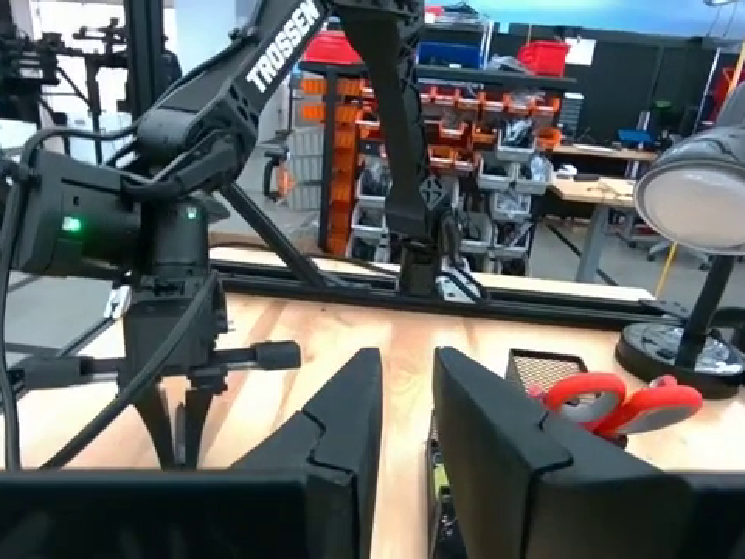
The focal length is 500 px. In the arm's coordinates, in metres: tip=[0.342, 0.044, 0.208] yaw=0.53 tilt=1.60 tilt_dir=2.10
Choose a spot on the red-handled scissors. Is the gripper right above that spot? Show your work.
Red-handled scissors: at (590, 398)
Spot straight below the gripper: below the picture
Gap right in the picture ≈ 0.119 m
Gap up in the picture ≈ 0.133 m
Picture right, in the arm's axes = (cos(yaw), sin(yaw)) = (cos(0.53), sin(0.53)) = (0.863, 0.506)
Picture up, in the arm's axes = (-sin(yaw), cos(yaw)) = (-0.506, 0.863)
Move = gap right × picture right + gap up × picture up = 0.119 × (0.863, 0.506) + 0.133 × (-0.506, 0.863) = (0.035, 0.175) m
New position = tip + move = (0.342, 0.044) + (0.035, 0.175) = (0.377, 0.219) m
Length of the move = √(0.035² + 0.175²) = 0.178 m
Lined up (within 0.02 m)? 0.178 ≥ 0.02, so no
